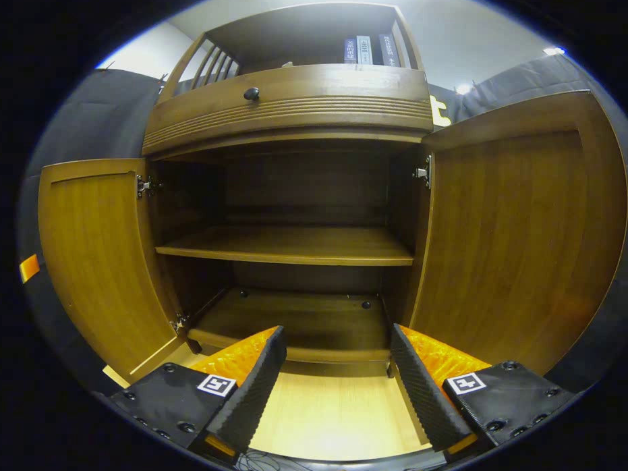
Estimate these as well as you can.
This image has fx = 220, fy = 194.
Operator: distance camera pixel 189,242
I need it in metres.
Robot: 0.454 metres
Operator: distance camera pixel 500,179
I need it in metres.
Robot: 0.126 metres
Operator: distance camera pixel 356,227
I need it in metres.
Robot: 0.608 metres
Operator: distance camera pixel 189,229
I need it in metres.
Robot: 0.531 metres
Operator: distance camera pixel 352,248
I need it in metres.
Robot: 0.391 metres
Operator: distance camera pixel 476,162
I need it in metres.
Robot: 0.156 metres
